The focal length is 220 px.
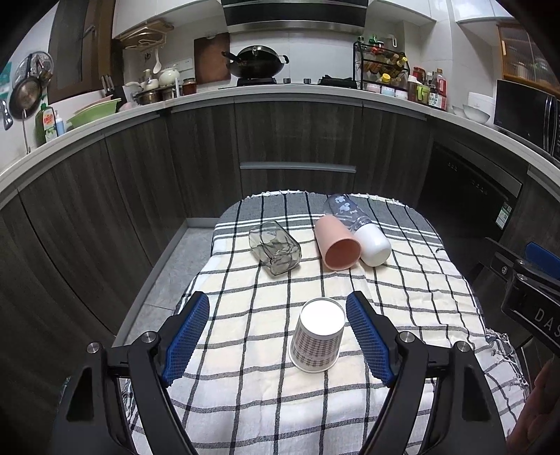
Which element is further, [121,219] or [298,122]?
[298,122]

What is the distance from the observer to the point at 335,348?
8.69 inches

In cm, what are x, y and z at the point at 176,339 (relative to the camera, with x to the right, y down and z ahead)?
(-4.0, 4.0, 7.1)

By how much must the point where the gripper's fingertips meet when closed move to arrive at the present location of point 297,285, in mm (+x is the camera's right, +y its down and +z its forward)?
(35, 50, 242)

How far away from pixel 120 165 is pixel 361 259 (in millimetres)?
878

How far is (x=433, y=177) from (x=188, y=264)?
4.489 feet

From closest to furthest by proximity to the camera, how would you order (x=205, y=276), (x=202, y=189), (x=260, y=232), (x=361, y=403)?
(x=361, y=403) < (x=205, y=276) < (x=260, y=232) < (x=202, y=189)

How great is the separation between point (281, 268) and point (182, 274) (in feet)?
2.747

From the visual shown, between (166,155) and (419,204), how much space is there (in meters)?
1.406

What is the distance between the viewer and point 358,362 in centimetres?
25.0

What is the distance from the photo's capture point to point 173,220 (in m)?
1.116

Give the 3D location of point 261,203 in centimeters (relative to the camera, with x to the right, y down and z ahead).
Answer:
(-4.5, -9.5, 60.3)

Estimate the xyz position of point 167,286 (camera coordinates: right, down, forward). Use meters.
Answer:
(-0.556, 0.248, 0.961)

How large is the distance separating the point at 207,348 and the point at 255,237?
10.31 inches

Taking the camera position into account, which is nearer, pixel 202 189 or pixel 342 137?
pixel 342 137

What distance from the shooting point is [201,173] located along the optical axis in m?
1.082

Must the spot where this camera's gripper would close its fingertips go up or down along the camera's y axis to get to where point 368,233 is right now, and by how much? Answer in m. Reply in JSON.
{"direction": "up", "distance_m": 0.042}

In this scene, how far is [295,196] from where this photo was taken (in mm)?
630

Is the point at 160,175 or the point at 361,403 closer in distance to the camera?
the point at 361,403

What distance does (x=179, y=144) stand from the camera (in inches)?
38.54

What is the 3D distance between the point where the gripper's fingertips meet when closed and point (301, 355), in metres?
0.155

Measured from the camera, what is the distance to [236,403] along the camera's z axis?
207 mm

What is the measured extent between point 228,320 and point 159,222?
2.862ft

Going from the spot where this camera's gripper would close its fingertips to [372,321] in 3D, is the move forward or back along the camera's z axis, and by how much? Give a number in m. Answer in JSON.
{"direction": "back", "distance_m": 0.049}

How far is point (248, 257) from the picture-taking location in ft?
1.412

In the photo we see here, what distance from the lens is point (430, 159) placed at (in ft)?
2.798

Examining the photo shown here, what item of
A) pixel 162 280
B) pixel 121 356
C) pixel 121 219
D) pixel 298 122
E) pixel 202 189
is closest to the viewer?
pixel 121 356
